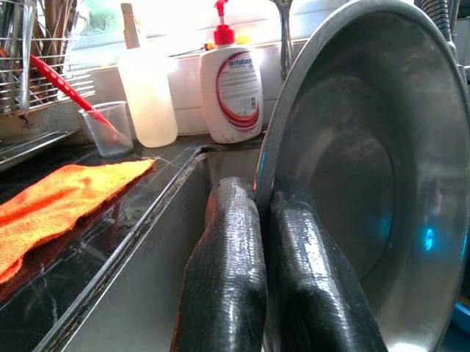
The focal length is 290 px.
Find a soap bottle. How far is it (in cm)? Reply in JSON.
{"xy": [230, 76], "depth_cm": 39.9}
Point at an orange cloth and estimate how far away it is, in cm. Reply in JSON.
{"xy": [46, 210], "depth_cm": 28.8}
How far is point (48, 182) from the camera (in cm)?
35.7
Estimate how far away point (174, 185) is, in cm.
33.4
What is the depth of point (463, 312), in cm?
31.0
